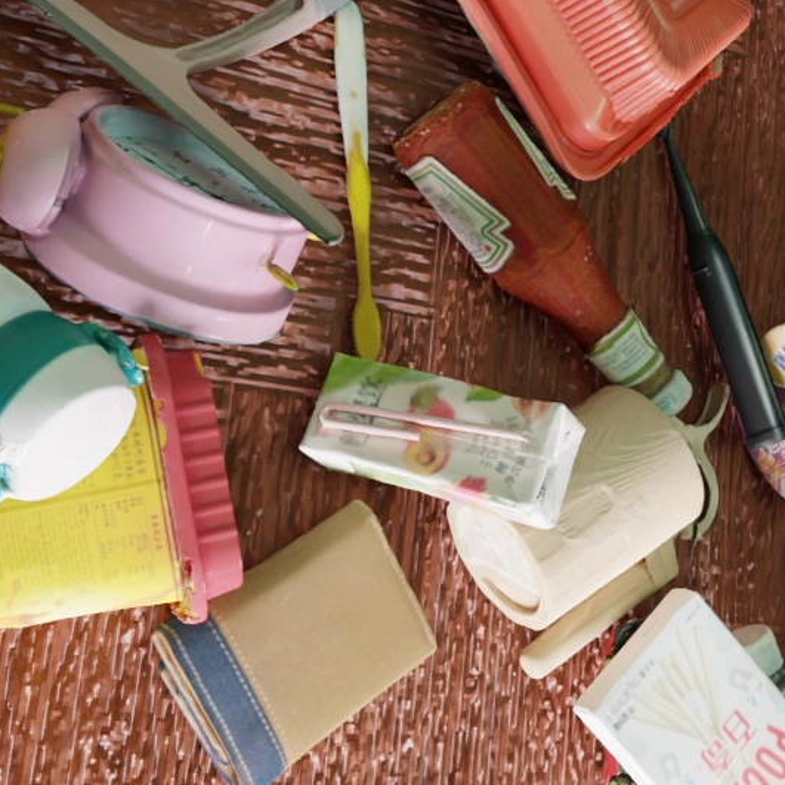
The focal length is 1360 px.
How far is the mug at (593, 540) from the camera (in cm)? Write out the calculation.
Opposite edges: (477, 586), (727, 391)
Physical size across the view ≈ 16.2 cm
Size in pixels = √((727 - 477)² + (586 - 391)²) = 317 px
Depth = focal length × physical size / size in pixels = 1360 × 16.2 / 317 = 69.5 cm
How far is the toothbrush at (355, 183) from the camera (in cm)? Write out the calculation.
Opposite edges: (346, 6), (367, 360)
Physical size across the view ≈ 18.0 cm
Size in pixels = √((367 - 346)² + (360 - 6)²) = 355 px
Depth = focal length × physical size / size in pixels = 1360 × 18.0 / 355 = 69.0 cm
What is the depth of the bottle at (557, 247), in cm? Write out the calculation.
Opposite edges: (431, 107), (674, 415)
Physical size across the view ≈ 20.5 cm
Size in pixels = √((674 - 431)² + (415 - 107)²) = 392 px
Depth = focal length × physical size / size in pixels = 1360 × 20.5 / 392 = 71.1 cm
